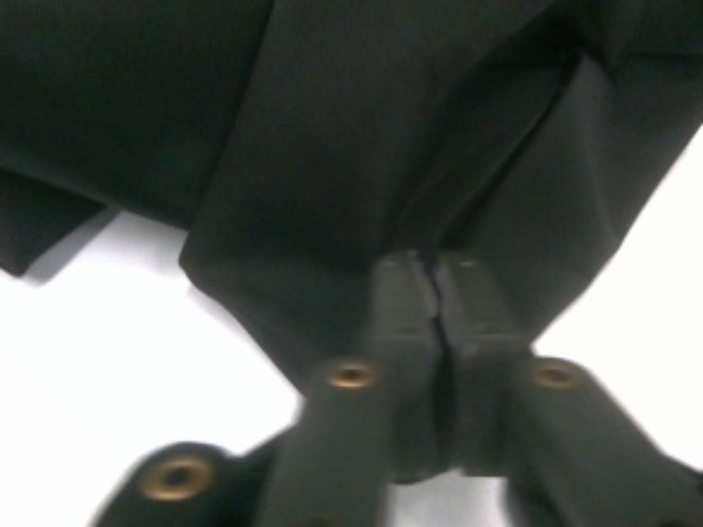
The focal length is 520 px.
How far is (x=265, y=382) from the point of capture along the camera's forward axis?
0.096 meters

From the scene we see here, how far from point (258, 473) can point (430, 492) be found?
0.048 m

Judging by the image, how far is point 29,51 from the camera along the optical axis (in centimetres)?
8.6

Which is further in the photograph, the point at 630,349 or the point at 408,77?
the point at 630,349

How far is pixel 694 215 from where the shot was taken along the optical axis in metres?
0.136

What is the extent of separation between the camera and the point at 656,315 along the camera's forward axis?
0.411 ft

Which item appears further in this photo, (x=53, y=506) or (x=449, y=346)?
(x=53, y=506)

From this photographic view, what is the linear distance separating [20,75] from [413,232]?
0.246 ft

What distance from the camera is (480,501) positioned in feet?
0.324

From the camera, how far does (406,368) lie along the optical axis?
75 mm

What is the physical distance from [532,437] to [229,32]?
0.081 metres

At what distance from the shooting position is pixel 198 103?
94 mm

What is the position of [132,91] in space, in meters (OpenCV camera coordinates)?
(-0.038, -0.030, 0.091)

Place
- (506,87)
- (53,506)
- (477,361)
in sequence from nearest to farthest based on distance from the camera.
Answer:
1. (477,361)
2. (53,506)
3. (506,87)

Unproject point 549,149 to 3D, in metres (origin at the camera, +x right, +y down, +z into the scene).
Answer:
(0.044, -0.025, 0.112)

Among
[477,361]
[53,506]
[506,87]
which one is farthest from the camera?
[506,87]

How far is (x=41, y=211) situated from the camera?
0.319ft

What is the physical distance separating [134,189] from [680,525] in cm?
9.5

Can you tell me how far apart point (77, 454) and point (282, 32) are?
87 millimetres

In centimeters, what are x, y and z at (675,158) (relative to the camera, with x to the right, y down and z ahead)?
(9.0, -2.9, 13.9)

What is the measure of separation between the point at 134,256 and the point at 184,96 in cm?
3.4

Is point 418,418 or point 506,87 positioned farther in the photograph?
point 506,87

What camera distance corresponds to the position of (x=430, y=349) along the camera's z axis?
0.075 m
